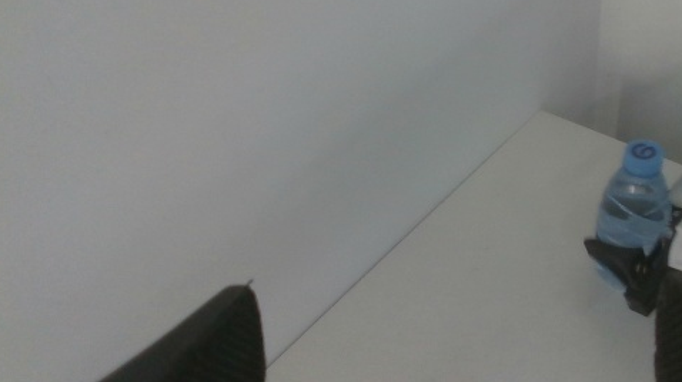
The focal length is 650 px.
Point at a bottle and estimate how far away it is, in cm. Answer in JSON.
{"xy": [635, 208], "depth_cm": 55.3}
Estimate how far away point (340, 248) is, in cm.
64.4
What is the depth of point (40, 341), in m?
0.43
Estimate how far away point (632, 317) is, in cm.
61.2
